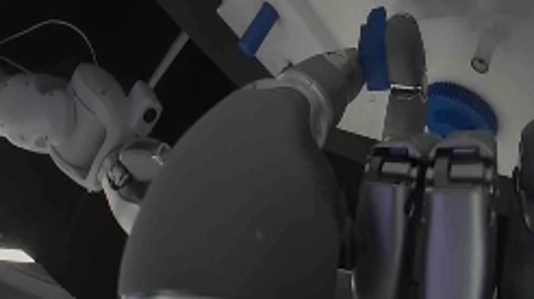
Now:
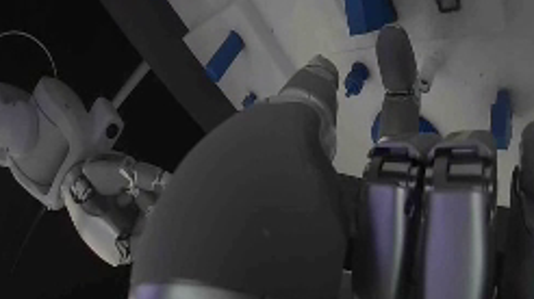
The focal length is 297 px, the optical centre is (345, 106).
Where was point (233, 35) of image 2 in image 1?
[266, 7]
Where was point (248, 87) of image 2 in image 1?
[286, 58]
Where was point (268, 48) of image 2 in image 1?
[304, 19]
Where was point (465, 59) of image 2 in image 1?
[530, 35]
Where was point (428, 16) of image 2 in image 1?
out of view
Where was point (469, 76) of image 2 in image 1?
out of view
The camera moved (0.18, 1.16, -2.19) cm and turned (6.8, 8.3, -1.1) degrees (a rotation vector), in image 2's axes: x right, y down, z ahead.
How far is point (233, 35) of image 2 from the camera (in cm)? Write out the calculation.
Same point in image 1: (266, 7)
Lens distortion: too large to triangulate
Estimated depth: about 25.1 cm
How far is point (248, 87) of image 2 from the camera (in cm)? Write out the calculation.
Same point in image 1: (286, 58)
Lens distortion: too large to triangulate
Estimated depth: about 31.5 cm
